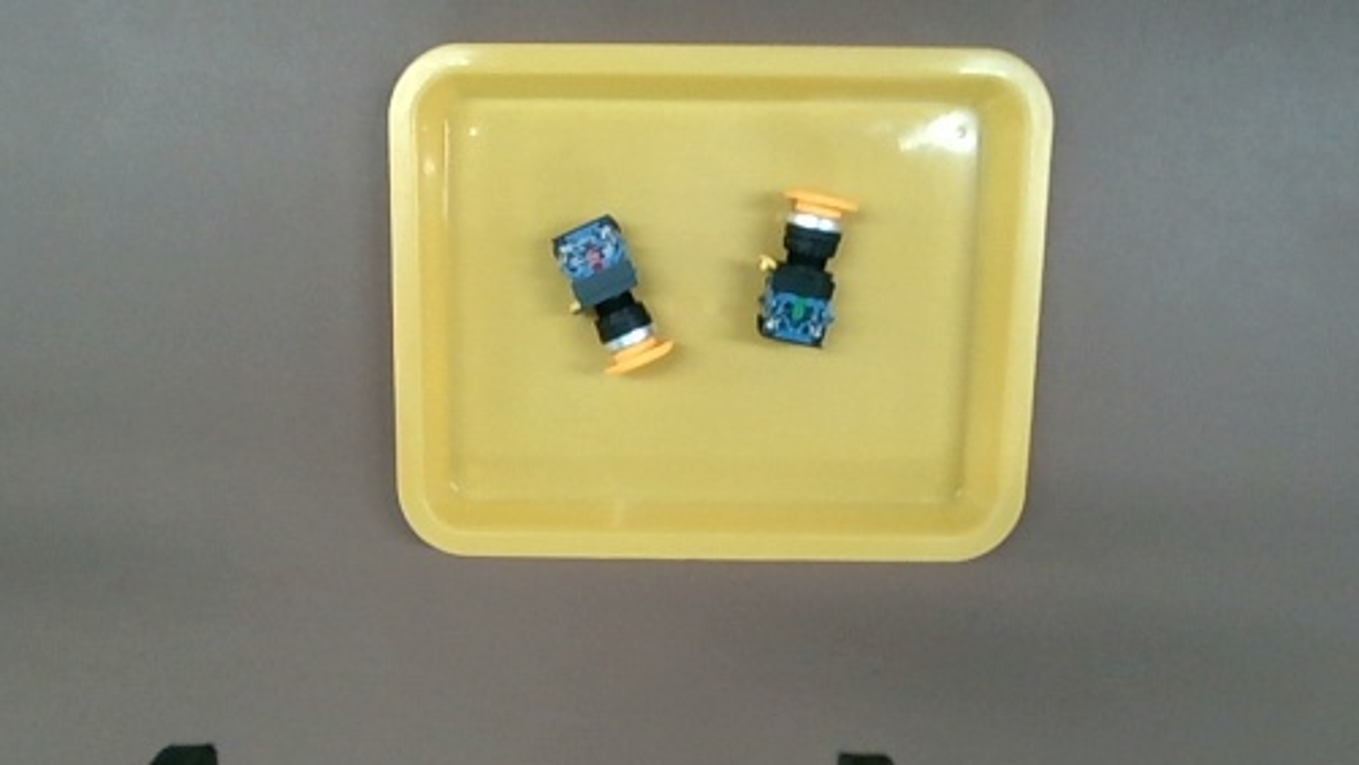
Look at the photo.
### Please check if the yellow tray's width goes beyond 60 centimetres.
Nope

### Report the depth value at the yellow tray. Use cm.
57.5 centimetres

